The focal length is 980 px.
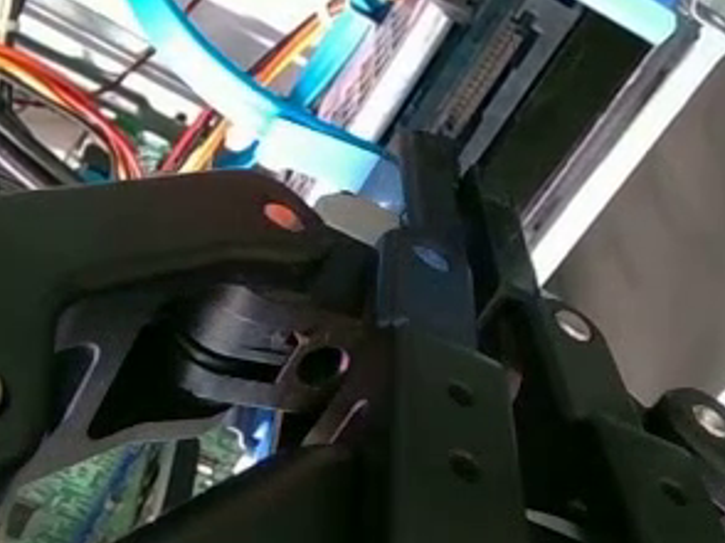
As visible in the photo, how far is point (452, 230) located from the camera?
0.130m

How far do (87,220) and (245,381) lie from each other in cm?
2.7

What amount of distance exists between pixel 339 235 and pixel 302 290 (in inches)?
0.44

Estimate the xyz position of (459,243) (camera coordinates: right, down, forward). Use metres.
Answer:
(0.013, -0.004, 0.129)

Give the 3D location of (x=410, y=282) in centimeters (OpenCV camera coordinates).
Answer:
(0.6, 0.1, 11.3)

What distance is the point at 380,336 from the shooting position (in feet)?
0.335

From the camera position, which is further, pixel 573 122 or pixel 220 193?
pixel 573 122

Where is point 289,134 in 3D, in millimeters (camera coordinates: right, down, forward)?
(-11, -20, 145)

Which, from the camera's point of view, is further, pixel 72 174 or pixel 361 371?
pixel 72 174

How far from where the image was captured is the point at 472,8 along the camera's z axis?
14.6 centimetres

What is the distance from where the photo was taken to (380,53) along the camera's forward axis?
0.179 meters

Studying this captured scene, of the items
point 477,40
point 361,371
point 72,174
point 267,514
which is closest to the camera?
point 267,514

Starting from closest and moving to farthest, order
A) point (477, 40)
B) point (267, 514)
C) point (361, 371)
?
point (267, 514)
point (361, 371)
point (477, 40)

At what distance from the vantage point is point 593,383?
112 millimetres

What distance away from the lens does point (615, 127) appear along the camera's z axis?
162 mm

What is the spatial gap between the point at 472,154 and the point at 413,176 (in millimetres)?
30

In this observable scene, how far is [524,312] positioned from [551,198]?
5.3 centimetres

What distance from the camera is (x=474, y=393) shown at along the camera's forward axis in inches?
3.73

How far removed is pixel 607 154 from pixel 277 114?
5.7 centimetres

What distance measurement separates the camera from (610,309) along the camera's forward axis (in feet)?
0.899

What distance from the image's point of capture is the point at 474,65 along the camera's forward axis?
160mm

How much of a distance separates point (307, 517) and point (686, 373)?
147 millimetres
